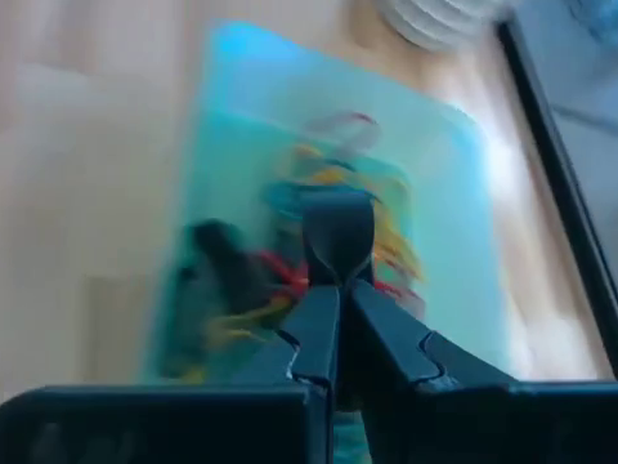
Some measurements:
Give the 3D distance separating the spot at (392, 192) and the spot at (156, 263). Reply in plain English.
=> Roughly 18 centimeters in a straight line.
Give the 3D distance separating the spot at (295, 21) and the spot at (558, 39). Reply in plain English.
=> Roughly 270 centimeters in a straight line.
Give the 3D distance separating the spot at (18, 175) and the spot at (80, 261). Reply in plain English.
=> Roughly 6 centimeters in a straight line.
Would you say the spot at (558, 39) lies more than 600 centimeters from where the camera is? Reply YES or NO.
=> NO
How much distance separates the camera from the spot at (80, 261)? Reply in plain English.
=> Depth: 22 centimeters.
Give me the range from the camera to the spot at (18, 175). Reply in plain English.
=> Depth: 22 centimeters.
